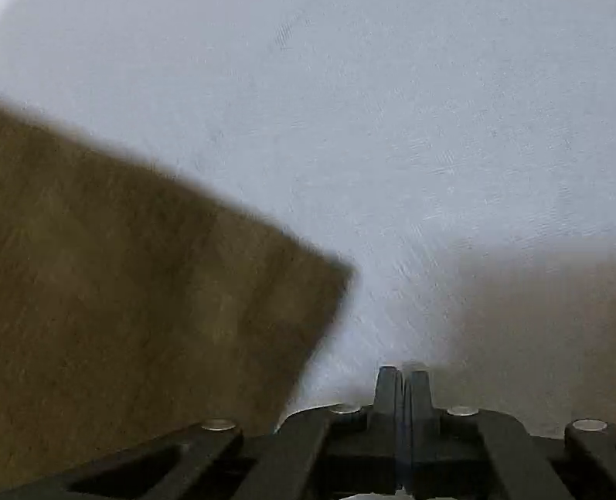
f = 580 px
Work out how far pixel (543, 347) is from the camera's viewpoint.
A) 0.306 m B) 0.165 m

B)

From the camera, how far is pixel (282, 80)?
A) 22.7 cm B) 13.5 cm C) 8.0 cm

A)

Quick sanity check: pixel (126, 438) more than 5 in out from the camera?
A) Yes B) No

A)

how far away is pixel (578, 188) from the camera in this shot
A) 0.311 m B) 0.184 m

B)

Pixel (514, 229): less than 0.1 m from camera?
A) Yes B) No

B)

